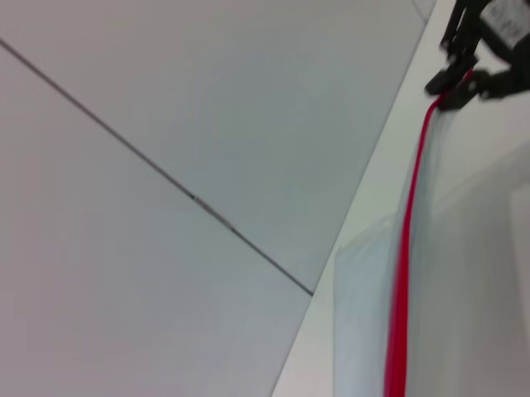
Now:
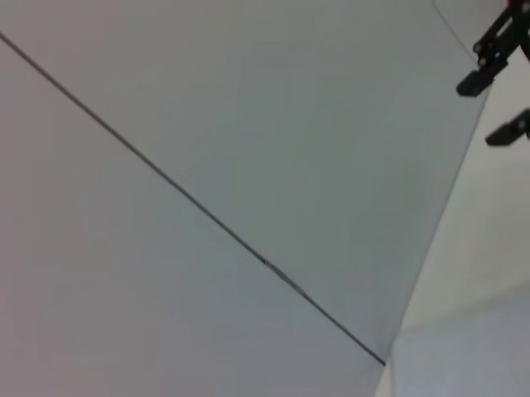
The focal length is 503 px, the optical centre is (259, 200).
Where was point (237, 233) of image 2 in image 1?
[162, 167]
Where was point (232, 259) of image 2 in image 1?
[157, 193]
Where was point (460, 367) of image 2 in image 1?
[380, 295]
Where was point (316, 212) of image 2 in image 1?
[246, 146]
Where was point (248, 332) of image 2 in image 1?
[175, 266]
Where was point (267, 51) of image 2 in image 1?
out of view
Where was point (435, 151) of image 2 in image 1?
[367, 88]
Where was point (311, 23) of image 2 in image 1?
out of view
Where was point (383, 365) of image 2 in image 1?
[311, 295]
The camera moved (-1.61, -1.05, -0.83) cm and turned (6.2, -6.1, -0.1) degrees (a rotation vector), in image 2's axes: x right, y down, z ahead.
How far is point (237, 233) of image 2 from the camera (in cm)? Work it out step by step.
In image 1: (162, 167)
Lens distortion: small
Corrected for the turn = (162, 167) rotated by (-6.2, 6.1, 0.1) degrees = (217, 222)
Disparity in x = 217 − 237 = -20 px
Pixels from centre = 217 − 259 = -42 px
Depth = (focal length × move right − pixels from centre × move ahead) ÷ disparity = (503 × (-1.61) − (-42) × (-0.83)) ÷ (-20) = (-809.83 − 34.86) ÷ (-20) = -844.69 ÷ (-20) = 42.2 cm
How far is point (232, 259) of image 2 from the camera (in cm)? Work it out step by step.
In image 1: (157, 193)
Lens distortion: small
Corrected for the turn = (157, 193) rotated by (-6.2, 6.1, 0.1) degrees = (211, 247)
Disparity in x = 211 − 232 = -21 px
Pixels from centre = 211 − 259 = -48 px
Depth = (focal length × move right − pixels from centre × move ahead) ÷ disparity = (503 × (-1.61) − (-48) × (-0.83)) ÷ (-21) = (-809.83 − 39.84) ÷ (-21) = -849.67 ÷ (-21) = 40.5 cm
